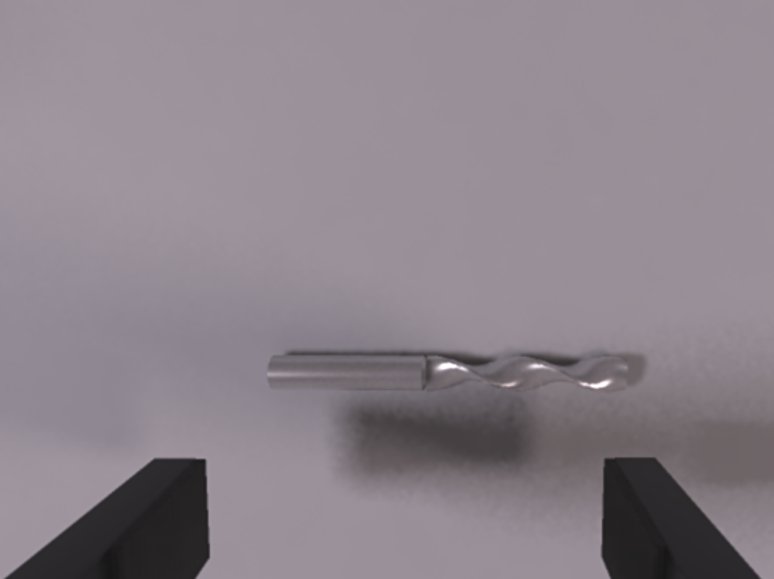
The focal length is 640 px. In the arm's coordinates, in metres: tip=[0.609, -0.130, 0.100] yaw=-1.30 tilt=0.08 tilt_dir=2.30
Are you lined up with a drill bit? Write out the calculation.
Drill bit: pixel (437, 372)
Where the gripper would land: (424, 441)
Error right in the image ≈ 0.004 m
Error up in the image ≈ 0.021 m
Image right, in the arm's axes = (cos(yaw), sin(yaw)) = (cos(-1.30), sin(-1.30)) = (0.267, -0.964)
Image up, in the arm's axes = (-sin(yaw), cos(yaw)) = (0.964, 0.267)
Move = error right · image right + error up · image up = 0.004 · (0.267, -0.964) + 0.021 · (0.964, 0.267) = (0.021, 0.002) m
Target = tip + move = (0.609, -0.130) + (0.021, 0.002) = (0.630, -0.128) m
Distance to move = √(0.021² + 0.002²) = 0.021 m
Lined up (within 0.02 m)? 0.021 ≥ 0.02, so no
